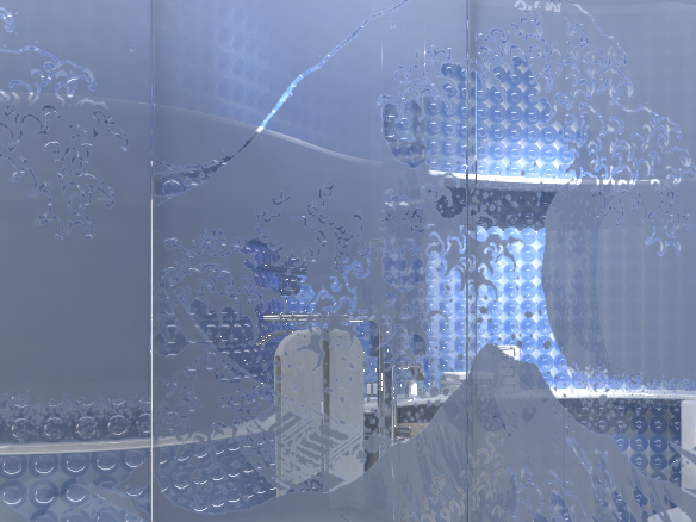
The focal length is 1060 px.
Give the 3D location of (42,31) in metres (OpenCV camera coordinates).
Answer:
(-0.86, -0.65, 3.05)

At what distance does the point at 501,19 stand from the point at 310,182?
2.95 feet

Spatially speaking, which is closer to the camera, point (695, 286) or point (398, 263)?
point (398, 263)

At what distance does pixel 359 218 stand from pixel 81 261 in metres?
0.88

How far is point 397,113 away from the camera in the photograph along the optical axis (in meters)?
3.46

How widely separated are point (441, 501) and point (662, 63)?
179 cm

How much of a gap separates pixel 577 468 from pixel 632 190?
1.02 m

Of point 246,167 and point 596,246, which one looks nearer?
point 246,167

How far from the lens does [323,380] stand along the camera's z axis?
3.32 m

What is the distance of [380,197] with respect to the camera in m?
3.43

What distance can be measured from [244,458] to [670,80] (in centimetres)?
208

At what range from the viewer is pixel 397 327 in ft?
11.2

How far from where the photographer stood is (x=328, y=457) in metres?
3.31

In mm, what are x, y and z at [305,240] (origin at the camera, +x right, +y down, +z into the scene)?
(-131, -64, 3313)

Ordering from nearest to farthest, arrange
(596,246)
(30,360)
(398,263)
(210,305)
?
(30,360)
(210,305)
(398,263)
(596,246)

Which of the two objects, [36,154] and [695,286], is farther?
[695,286]

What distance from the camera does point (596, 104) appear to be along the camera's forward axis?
12.3ft

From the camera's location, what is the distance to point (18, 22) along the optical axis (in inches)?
119

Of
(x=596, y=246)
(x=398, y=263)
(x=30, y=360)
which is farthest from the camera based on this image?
(x=596, y=246)

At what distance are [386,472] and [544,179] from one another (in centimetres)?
114

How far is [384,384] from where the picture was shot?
3401mm

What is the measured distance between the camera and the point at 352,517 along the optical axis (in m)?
3.33

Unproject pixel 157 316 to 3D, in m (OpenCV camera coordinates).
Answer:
(-0.56, 0.16, 3.12)
